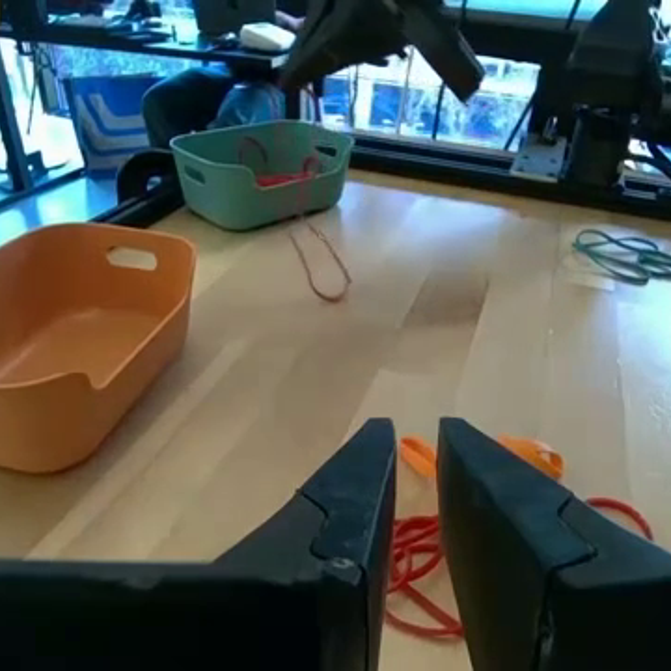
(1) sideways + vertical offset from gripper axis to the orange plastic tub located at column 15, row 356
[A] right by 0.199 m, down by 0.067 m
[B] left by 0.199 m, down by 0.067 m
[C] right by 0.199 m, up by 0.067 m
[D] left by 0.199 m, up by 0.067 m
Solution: [B] left by 0.199 m, down by 0.067 m
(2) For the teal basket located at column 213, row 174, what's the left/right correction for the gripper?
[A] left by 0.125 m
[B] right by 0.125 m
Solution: [A] left by 0.125 m
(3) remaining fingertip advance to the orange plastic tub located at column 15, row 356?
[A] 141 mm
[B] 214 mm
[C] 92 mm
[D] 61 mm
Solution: [B] 214 mm
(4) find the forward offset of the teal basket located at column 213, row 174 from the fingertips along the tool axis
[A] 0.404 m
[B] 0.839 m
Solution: [A] 0.404 m
